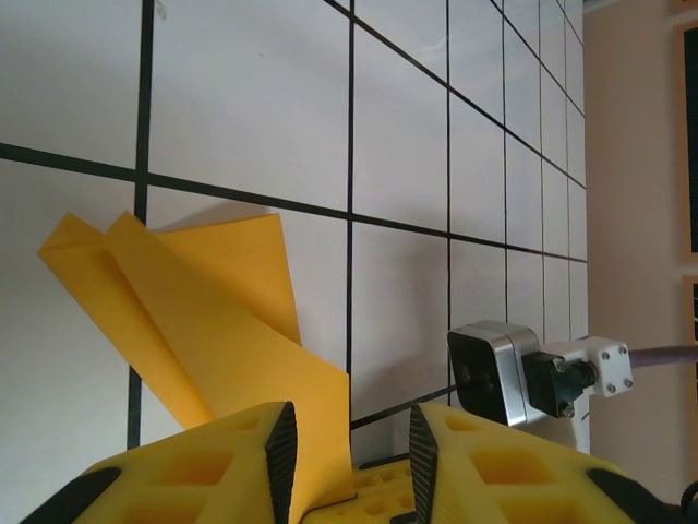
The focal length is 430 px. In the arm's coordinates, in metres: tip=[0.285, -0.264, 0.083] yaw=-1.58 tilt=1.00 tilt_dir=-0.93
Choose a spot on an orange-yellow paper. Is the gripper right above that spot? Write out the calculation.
Orange-yellow paper: pixel (238, 365)
Spot straight below the gripper: (177, 379)
Error right in the picture ≈ 0.022 m
Error up in the picture ≈ 0.003 m
Picture right, in the arm's axes = (cos(yaw), sin(yaw)) = (cos(-1.58), sin(-1.58)) = (-0.009, -1.000)
Picture up, in the arm's axes = (-sin(yaw), cos(yaw)) = (1.000, -0.009)
Move = error right × picture right + error up × picture up = 0.022 × (-0.009, -1.000) + 0.003 × (1.000, -0.009) = (0.003, -0.022) m
Goal = tip + move = (0.285, -0.264) + (0.003, -0.022) = (0.288, -0.286) m
Distance to move = √(0.003² + (-0.022)²) = 0.022 m
Lined up (within 0.02 m)? 0.022 ≥ 0.02, so no
